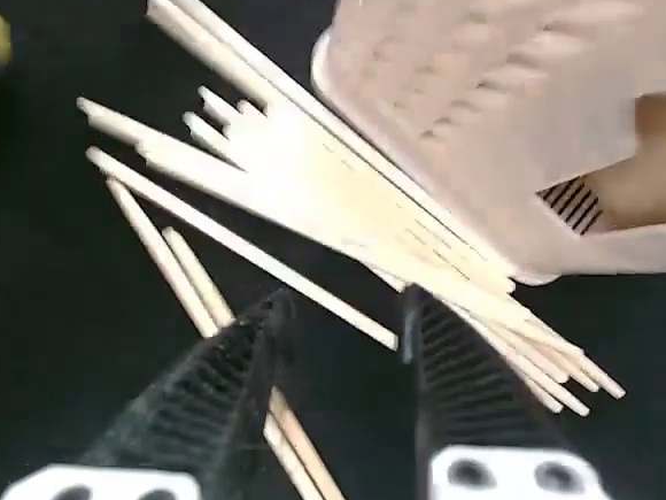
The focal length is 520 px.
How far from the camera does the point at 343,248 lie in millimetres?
217

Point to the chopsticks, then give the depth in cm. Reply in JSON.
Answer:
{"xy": [307, 193], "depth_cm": 21.6}

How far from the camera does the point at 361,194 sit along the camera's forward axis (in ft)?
0.72

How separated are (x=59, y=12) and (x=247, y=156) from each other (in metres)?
0.09

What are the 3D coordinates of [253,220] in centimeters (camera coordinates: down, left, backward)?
(-1.2, 3.3, -21.3)

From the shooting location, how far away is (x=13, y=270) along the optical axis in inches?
7.74

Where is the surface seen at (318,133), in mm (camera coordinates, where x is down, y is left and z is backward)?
(-49, 6, -219)

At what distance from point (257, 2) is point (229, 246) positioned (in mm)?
105

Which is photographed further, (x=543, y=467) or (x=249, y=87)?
(x=249, y=87)

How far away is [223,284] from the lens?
20.9 centimetres

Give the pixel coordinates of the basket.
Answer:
(513, 108)

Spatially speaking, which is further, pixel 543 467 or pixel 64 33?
pixel 64 33

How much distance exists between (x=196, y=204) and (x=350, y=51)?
0.277ft

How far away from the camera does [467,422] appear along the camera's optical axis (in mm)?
89

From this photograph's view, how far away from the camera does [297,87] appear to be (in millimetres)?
219

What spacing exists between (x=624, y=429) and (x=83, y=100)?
0.874 feet

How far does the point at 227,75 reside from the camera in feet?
0.71

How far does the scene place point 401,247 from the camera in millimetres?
220

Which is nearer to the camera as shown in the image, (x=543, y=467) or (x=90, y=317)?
(x=543, y=467)
